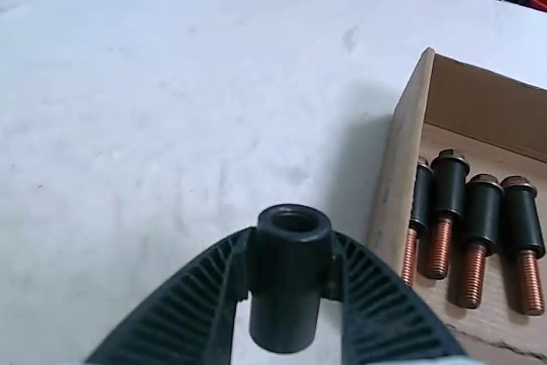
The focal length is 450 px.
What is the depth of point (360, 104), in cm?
29.0
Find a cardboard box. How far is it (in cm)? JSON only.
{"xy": [521, 113], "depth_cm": 26.5}
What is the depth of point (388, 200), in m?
0.205
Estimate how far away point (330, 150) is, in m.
0.260
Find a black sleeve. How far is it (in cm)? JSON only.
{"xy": [288, 313], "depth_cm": 12.9}
